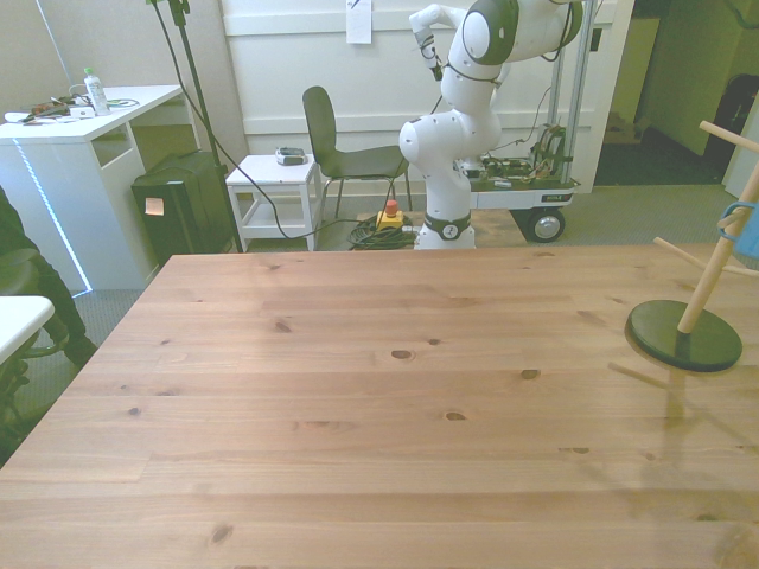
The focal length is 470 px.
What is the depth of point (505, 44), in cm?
74.6
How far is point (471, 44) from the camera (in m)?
0.774
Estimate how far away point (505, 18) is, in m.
0.722
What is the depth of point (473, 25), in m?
0.753
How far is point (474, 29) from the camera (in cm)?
75.2
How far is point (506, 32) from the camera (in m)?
0.734
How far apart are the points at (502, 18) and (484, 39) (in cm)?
3.9
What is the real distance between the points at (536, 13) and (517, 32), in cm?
3.9
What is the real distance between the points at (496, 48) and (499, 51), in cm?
1.0
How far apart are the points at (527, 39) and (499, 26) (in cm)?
5.9
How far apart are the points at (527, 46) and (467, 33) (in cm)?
10.0
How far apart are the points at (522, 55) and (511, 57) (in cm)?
2.0
